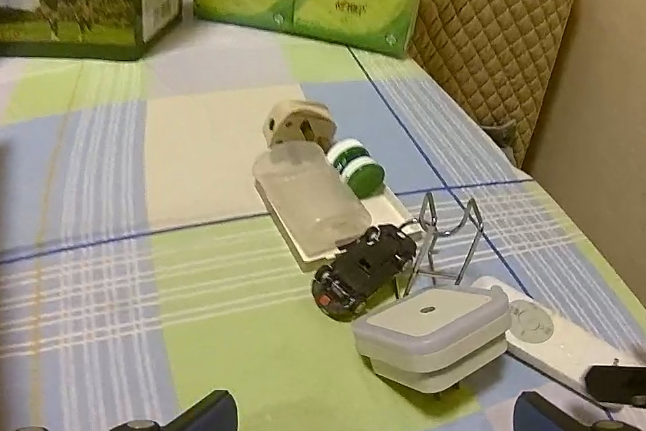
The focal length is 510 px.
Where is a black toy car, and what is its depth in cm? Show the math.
Location: (366, 270)
Edges: (316, 302), (413, 240)
Apparent size = √((413 - 316)² + (302 - 240)²) = 115 px
True size ≈ 6.9 cm
Distance = focal length · true size / apparent size = 510 · 6.9 / 115 = 30.6 cm
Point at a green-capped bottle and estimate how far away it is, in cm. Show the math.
Location: (359, 165)
Edges: (335, 142), (379, 193)
Apparent size = √((379 - 335)² + (193 - 142)²) = 67 px
True size ≈ 4.7 cm
Distance = focal length · true size / apparent size = 510 · 4.7 / 67 = 35.8 cm
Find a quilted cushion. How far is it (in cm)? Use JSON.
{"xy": [498, 16], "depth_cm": 73.0}
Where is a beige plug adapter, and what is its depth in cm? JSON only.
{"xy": [298, 124], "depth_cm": 34.8}
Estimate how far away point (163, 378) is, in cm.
23.7
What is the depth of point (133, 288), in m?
0.270
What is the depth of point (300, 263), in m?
0.304
